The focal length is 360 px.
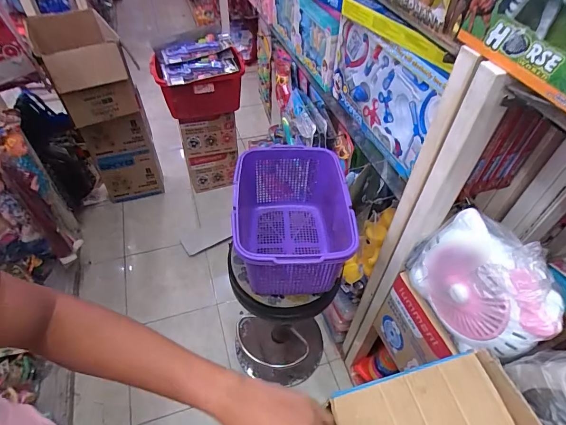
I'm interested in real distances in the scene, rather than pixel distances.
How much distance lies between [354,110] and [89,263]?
1441 millimetres

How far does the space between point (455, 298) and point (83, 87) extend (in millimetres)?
1505

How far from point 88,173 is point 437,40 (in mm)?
1578

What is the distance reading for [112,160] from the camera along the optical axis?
177.8cm

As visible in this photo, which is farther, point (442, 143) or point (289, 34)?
point (289, 34)

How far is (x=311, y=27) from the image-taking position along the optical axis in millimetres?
1138

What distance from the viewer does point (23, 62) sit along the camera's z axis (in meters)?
1.303

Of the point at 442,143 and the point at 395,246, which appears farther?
the point at 395,246

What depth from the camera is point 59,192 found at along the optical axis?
62.32 inches

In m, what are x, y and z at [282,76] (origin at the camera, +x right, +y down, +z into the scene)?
(-0.001, -0.569, 1.493)

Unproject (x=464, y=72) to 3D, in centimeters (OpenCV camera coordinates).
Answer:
(28.4, -21.9, 55.6)

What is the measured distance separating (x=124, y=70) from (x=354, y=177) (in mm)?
1033

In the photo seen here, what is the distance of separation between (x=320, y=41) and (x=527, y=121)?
623 millimetres

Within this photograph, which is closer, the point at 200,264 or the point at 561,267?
the point at 561,267

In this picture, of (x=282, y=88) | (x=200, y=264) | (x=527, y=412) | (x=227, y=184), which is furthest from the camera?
(x=227, y=184)

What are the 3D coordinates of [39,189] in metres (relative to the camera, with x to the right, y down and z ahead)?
(-0.899, -0.085, 1.314)

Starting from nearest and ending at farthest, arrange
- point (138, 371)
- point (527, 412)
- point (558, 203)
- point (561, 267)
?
point (138, 371) → point (527, 412) → point (558, 203) → point (561, 267)

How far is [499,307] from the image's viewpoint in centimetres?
63.2

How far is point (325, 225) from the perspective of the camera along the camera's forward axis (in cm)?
113.2

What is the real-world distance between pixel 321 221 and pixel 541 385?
66.9cm

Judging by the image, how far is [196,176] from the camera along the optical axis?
1.956 m

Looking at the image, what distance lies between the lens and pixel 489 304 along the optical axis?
648mm

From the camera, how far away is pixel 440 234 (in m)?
0.738
